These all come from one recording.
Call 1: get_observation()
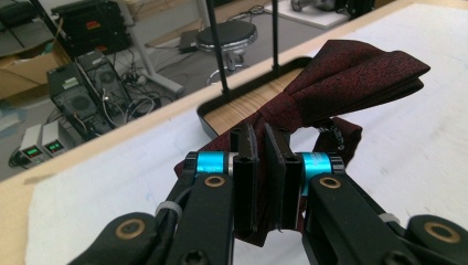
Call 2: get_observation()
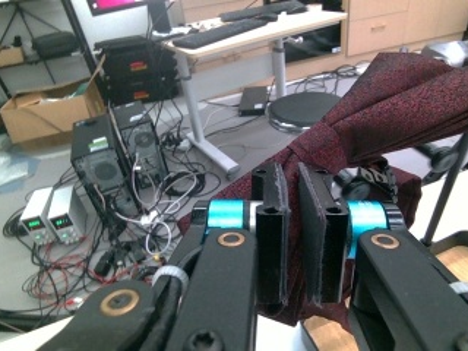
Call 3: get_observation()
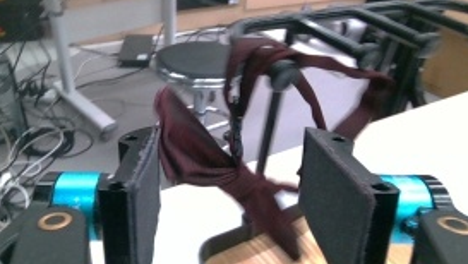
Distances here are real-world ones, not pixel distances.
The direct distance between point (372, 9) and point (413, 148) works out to 0.28 m.
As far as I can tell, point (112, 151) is 1.45 m from the camera.
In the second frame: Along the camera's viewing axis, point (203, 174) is 1.65 m out.
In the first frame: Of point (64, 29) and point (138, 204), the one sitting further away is point (64, 29).
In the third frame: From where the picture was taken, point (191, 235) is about 0.32 m away.
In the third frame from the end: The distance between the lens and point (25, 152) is 1.25 m.
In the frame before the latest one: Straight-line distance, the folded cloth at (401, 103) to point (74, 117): 2.28 m.
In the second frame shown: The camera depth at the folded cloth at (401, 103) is 0.11 m.
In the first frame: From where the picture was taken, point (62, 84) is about 1.23 m away.
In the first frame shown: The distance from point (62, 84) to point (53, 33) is 1.32 m.
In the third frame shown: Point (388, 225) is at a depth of 0.08 m.
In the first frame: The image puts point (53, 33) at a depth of 2.13 m.
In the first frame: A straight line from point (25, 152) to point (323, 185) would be 1.64 m long.
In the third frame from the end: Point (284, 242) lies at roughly 0.21 m from the camera.
